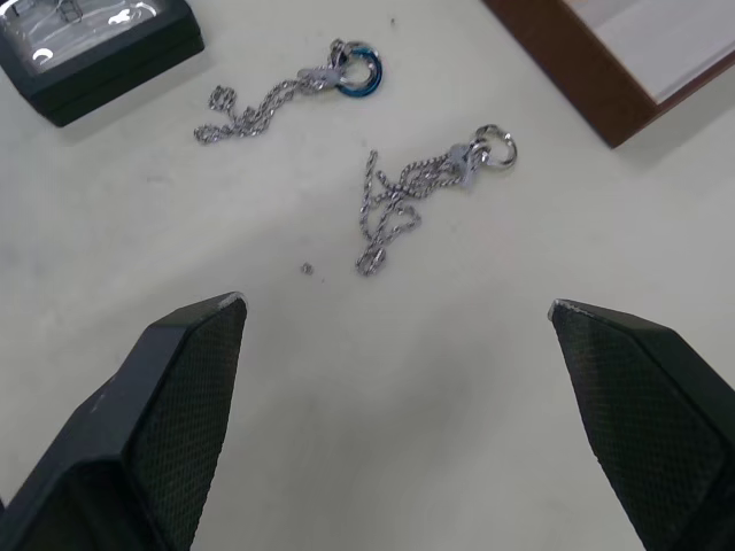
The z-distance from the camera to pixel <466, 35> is 19.1 centimeters.
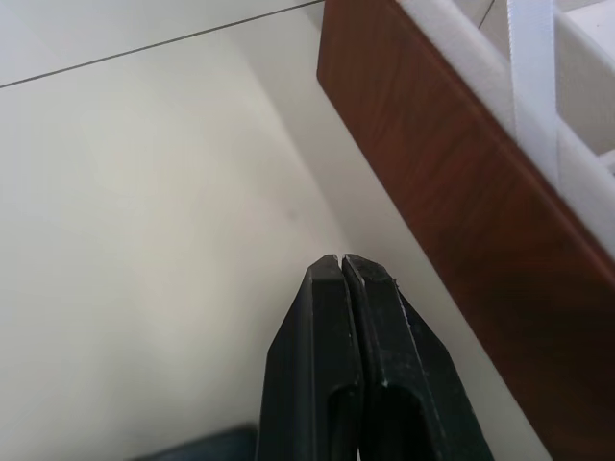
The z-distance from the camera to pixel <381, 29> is 10.4 centimeters.
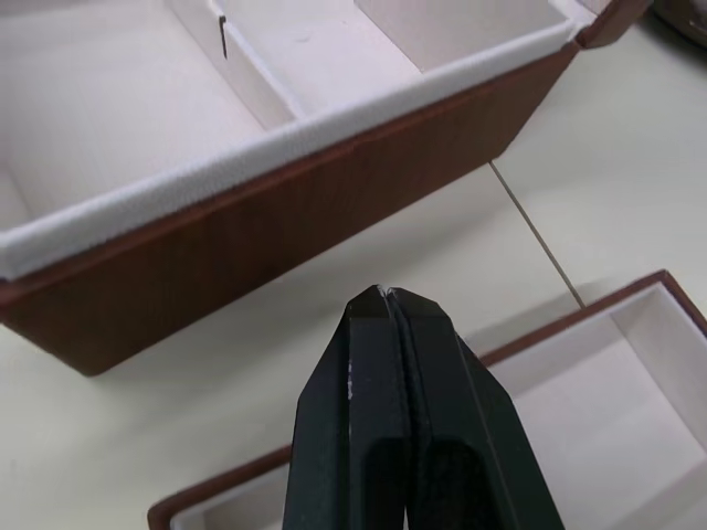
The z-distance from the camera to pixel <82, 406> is 12.7 centimeters.
